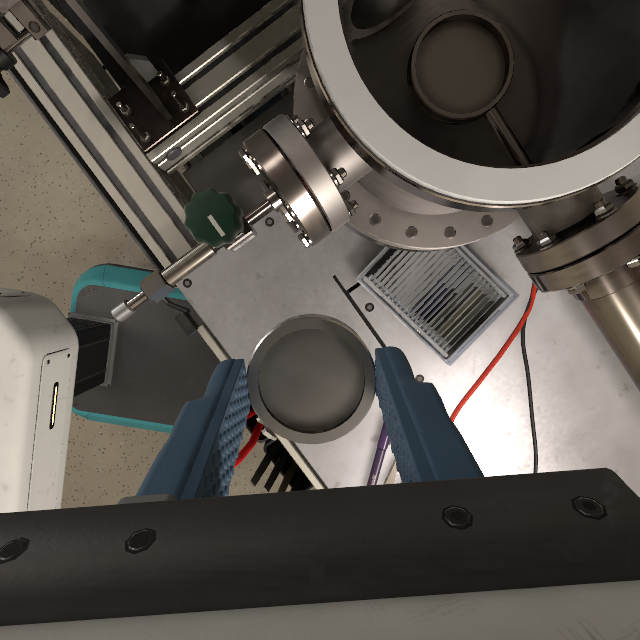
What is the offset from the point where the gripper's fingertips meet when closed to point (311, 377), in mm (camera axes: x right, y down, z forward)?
(0, 1, -1)

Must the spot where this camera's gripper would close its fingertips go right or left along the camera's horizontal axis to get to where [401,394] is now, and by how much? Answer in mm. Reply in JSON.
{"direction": "right", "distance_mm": 28}

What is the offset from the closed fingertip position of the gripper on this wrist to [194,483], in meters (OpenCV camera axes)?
(-0.026, 0.016, -0.066)

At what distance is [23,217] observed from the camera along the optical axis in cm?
132.8

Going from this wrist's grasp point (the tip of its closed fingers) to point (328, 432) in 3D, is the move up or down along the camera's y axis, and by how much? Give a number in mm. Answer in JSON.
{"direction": "down", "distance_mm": 22}

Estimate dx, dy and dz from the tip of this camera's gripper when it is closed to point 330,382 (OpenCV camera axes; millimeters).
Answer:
(7, 3, -1)

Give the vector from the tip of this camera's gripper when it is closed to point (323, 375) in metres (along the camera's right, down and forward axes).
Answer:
(0.005, 0.000, -0.001)

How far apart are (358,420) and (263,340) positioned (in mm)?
48

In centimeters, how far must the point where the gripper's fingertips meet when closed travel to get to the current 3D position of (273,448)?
41.5

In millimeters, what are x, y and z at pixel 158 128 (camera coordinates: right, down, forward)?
(-179, -212, 458)

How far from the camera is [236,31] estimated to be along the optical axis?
457 millimetres

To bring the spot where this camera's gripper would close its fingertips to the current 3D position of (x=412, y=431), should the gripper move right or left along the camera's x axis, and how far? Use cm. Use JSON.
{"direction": "right", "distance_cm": 2.7}

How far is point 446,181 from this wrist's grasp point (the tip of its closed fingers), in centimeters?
10.3

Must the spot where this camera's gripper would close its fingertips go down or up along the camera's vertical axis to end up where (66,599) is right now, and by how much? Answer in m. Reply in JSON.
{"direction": "down", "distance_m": 0.017}

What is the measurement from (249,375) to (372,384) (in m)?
0.05

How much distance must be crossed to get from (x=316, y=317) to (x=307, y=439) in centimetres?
4.8

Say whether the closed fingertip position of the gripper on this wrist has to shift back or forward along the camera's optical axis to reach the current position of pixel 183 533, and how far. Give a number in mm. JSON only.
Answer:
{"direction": "back", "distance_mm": 96}

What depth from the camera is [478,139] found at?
11.81 inches

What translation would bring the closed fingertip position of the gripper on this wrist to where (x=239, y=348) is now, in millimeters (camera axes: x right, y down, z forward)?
(-83, 9, 279)

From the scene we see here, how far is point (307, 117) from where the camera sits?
0.30 m
